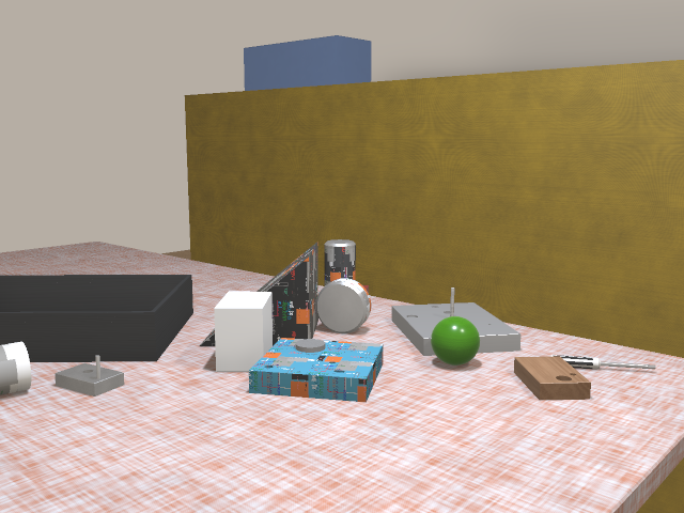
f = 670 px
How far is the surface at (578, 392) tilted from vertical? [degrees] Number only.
0

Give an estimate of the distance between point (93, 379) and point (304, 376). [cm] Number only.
25.7

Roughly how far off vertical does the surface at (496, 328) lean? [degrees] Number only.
90

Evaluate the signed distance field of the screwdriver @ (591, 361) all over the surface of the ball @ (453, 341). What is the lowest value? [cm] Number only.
9.6

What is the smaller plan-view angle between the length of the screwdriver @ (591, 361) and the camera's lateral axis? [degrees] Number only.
11

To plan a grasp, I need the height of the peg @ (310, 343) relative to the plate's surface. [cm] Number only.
0.7

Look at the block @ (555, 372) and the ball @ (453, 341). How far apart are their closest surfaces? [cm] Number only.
4.8

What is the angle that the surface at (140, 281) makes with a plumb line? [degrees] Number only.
1

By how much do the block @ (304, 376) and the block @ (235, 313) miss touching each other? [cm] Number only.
0.5

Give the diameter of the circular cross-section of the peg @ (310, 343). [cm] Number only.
4.0

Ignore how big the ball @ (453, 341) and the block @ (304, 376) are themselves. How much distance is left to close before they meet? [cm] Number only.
6.6

